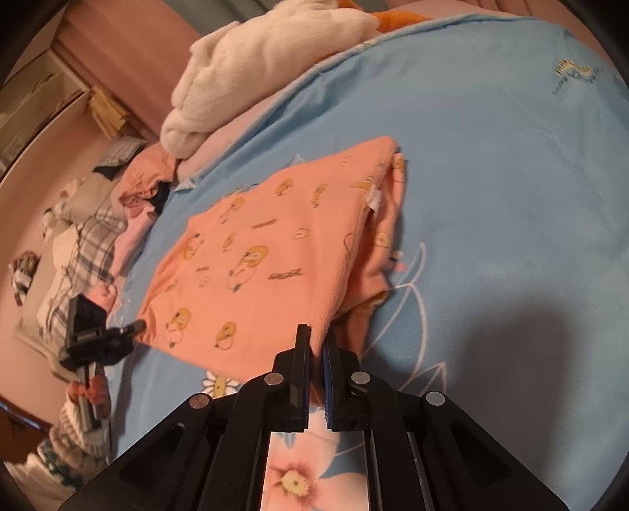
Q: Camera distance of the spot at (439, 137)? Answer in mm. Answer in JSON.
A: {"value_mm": 175}
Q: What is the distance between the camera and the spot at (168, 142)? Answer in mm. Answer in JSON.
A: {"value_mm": 488}
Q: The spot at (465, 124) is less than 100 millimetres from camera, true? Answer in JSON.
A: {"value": false}
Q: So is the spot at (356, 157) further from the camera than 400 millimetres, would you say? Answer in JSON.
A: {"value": false}
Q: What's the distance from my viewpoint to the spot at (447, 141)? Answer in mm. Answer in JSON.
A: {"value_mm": 167}
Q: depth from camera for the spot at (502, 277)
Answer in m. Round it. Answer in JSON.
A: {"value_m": 0.10}
